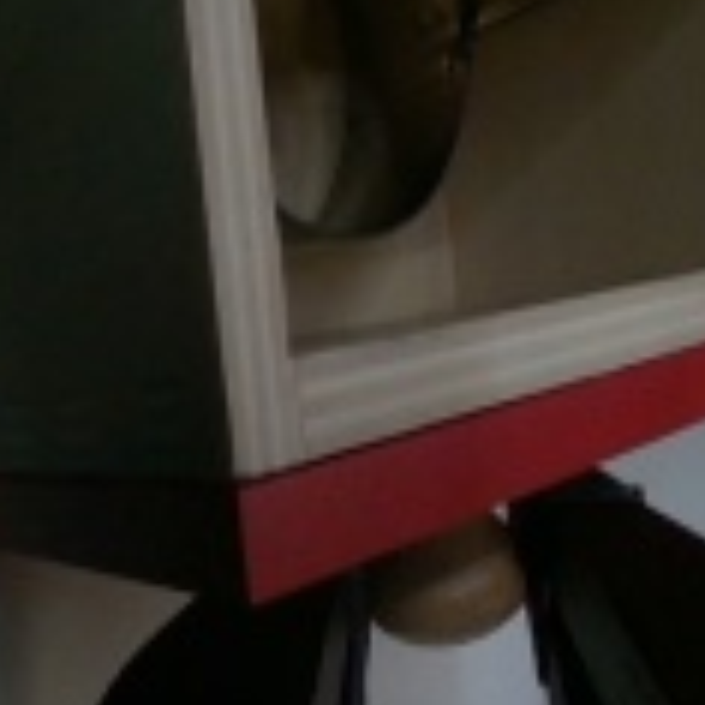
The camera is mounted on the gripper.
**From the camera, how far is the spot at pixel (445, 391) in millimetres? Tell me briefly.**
Somewhere near 96mm.

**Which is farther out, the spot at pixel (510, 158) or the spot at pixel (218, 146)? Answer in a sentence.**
I think the spot at pixel (510, 158).

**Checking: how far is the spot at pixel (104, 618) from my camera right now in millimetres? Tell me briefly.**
About 170mm.

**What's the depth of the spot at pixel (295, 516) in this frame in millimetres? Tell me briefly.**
About 83mm.

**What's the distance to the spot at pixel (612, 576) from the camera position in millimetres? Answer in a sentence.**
The camera is 103mm from the spot at pixel (612, 576).

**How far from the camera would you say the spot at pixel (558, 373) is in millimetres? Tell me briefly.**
Around 107mm.

